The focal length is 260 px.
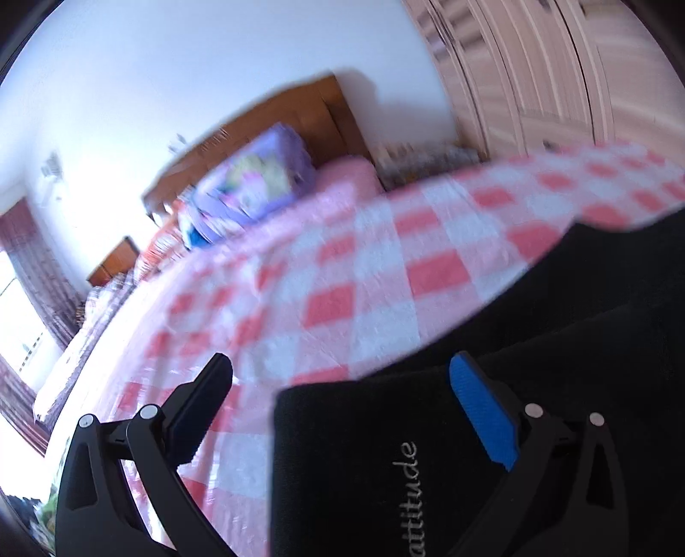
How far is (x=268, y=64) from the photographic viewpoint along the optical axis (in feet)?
3.872

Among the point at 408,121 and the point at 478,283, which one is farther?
the point at 408,121

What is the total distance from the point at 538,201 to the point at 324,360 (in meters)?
0.303

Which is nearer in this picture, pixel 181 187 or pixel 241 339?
pixel 241 339

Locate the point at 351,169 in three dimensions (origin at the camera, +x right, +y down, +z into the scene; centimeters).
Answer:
(4.6, -53.6, 117.1)

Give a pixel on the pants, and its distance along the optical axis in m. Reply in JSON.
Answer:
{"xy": [535, 364], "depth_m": 0.092}

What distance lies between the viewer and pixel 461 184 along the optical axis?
0.350 metres

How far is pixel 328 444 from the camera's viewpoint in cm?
11.0

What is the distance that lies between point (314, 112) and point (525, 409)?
1.588 metres

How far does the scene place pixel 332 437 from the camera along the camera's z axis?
112 mm

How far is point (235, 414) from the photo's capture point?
0.664ft

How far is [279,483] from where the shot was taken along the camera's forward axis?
10.1cm

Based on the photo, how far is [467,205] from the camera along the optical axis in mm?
299

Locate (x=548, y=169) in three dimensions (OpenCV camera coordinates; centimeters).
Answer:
(31.9, -17.4, 28.5)

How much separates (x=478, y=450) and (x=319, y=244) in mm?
339

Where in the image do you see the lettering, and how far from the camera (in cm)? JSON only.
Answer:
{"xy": [409, 493], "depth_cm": 8.6}

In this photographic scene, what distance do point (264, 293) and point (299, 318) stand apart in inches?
3.82

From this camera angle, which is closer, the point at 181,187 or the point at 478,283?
the point at 478,283

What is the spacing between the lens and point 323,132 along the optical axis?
4.344 ft
